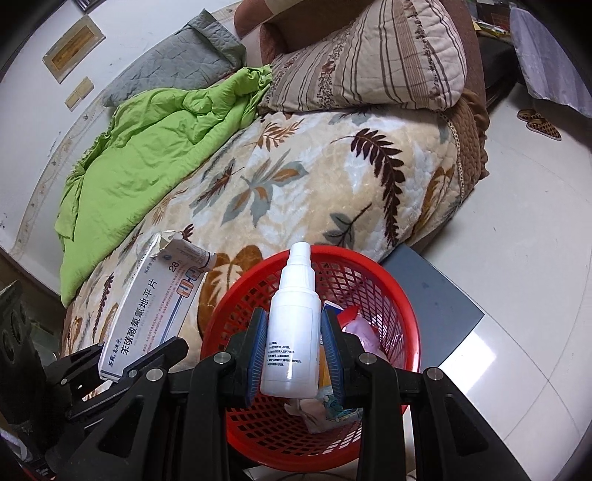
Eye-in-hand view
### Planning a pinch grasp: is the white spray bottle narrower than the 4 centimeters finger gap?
Yes.

